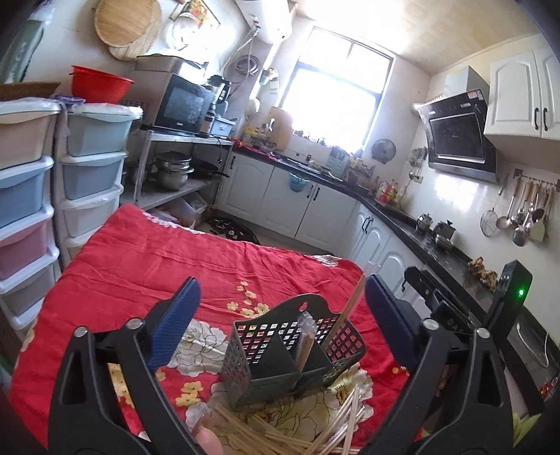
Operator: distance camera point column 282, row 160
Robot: 2.0 m
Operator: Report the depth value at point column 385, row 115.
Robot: 2.1 m
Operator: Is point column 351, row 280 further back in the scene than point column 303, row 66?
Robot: no
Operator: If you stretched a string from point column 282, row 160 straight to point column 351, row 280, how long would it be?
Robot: 1.5 m
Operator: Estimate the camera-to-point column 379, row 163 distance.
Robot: 2.3 m
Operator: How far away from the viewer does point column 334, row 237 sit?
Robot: 2.0 m
